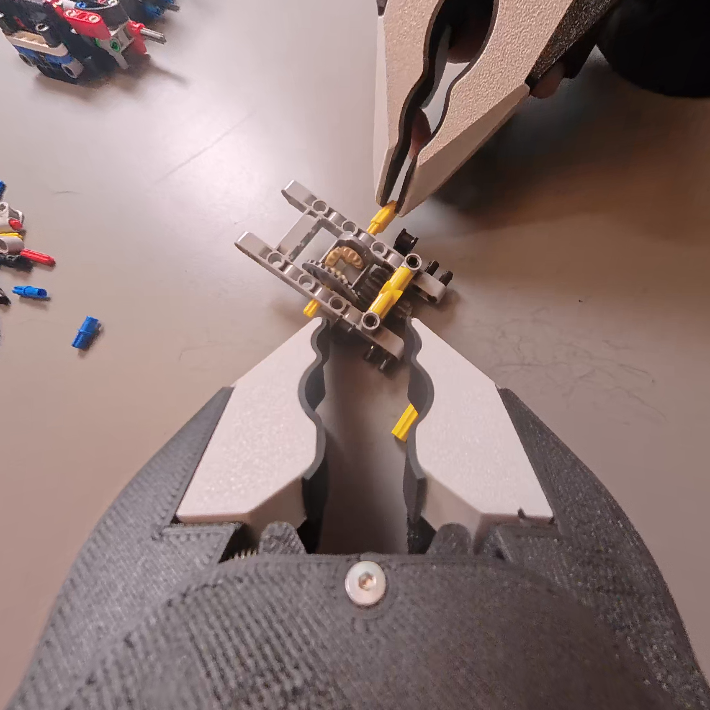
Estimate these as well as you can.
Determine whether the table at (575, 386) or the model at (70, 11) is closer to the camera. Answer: table
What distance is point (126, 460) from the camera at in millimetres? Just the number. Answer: 149
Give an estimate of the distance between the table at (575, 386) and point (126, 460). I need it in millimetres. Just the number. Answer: 197
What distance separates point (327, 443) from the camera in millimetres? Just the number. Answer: 144
